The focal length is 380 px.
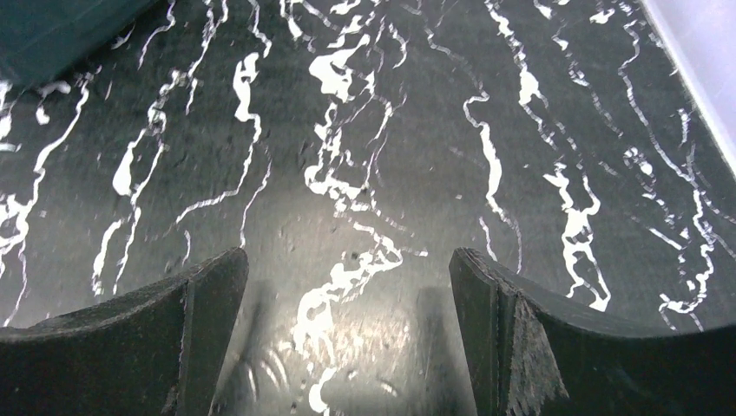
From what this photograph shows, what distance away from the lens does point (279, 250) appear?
0.182m

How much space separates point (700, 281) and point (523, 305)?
0.169 metres

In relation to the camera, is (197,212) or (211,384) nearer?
(211,384)

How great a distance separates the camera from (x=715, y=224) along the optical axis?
0.204 metres

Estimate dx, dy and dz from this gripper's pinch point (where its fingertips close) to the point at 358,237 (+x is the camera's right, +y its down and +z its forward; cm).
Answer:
(0.3, -0.4, 3.8)

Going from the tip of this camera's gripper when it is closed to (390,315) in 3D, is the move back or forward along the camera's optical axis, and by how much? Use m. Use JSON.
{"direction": "forward", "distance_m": 0.023}

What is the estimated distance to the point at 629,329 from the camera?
0.225ft

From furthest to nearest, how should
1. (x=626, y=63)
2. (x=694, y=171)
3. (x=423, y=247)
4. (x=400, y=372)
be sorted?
(x=626, y=63)
(x=694, y=171)
(x=423, y=247)
(x=400, y=372)

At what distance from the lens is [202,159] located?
20.1 cm

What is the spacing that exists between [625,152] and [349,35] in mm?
187

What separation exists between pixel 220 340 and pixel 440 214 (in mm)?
120

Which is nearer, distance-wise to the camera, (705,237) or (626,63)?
(705,237)

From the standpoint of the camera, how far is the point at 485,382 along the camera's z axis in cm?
11.0

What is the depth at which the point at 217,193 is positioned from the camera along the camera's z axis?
193mm

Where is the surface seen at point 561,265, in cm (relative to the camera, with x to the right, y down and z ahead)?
(9.7, 2.7, 18.8)

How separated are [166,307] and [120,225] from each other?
120 mm

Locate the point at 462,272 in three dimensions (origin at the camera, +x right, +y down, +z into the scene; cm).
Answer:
(3.3, 2.2, 13.4)

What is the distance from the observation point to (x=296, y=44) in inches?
9.56

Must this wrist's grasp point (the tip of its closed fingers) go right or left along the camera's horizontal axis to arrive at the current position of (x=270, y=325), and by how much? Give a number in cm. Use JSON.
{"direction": "left", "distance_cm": 3.5}

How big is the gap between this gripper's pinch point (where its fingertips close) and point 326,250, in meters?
0.036

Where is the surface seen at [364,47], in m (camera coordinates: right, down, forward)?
(-0.002, -0.108, 0.246)

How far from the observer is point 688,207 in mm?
208

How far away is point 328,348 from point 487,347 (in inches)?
3.11

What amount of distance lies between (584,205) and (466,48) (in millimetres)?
128

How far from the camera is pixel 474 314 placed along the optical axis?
120 millimetres

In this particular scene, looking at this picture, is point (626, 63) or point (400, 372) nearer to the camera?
point (400, 372)

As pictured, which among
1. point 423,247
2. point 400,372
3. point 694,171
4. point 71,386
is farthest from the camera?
point 694,171
